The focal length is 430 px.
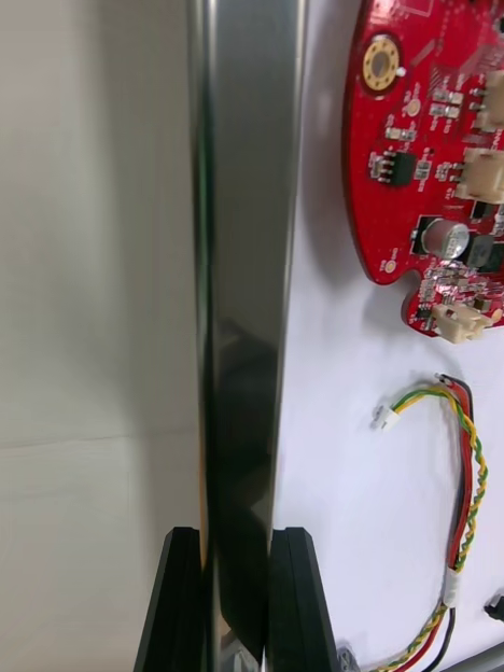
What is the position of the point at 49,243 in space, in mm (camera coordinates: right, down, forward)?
(-44, -20, 90)

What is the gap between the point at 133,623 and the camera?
6.10 inches

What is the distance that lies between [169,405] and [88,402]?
0.069 feet

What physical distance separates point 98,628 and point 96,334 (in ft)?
0.389

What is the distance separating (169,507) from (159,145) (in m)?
0.104

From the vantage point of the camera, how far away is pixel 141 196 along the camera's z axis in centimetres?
9.1

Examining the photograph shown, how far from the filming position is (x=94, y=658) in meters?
0.159

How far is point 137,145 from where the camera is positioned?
0.087 metres

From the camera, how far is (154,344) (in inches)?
4.20

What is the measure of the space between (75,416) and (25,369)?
0.018 metres

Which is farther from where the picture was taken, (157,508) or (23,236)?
(157,508)

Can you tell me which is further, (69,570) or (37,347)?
(69,570)

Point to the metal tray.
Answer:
(245, 259)

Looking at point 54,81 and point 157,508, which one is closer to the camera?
point 54,81

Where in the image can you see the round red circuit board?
(433, 151)

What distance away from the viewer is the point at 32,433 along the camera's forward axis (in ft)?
0.358

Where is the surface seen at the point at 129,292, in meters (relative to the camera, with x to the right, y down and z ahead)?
(-0.029, -0.010, 0.099)

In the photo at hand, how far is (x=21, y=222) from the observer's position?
8.6 cm

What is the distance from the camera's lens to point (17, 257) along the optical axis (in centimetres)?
8.9
